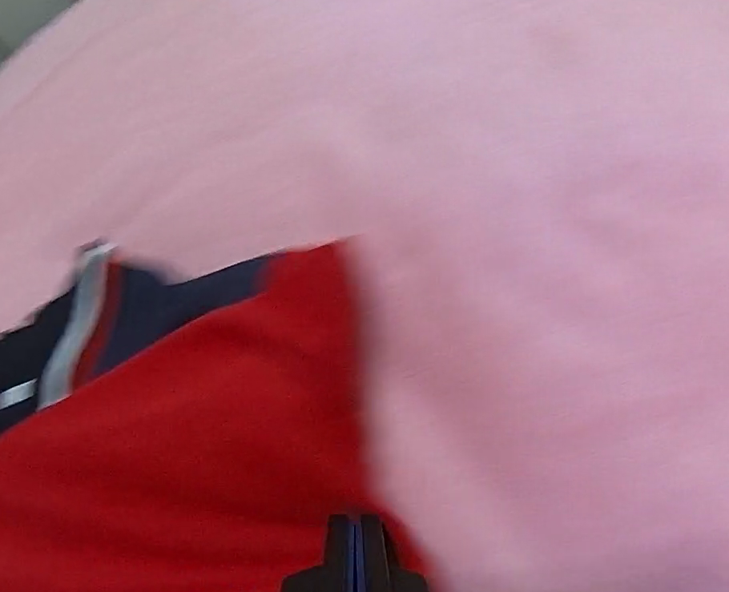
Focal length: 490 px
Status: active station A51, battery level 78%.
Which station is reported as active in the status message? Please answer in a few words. Station A51
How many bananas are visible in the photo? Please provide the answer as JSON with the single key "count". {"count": 0}
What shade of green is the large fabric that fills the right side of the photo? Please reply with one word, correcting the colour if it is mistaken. Pink
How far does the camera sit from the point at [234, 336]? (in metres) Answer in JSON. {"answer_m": 0.139}
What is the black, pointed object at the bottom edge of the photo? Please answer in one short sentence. It appears to be part of the robot's gripper.
